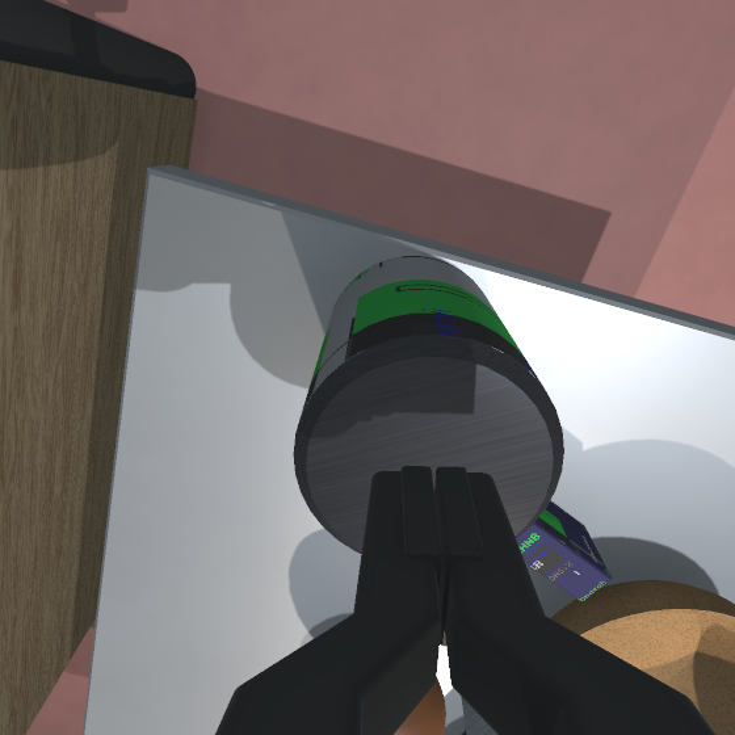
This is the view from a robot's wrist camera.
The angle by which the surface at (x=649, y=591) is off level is 73 degrees.
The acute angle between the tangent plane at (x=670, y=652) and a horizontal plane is 0 degrees.
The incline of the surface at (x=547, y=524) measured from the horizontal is 89 degrees.
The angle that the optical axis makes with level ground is 67 degrees.
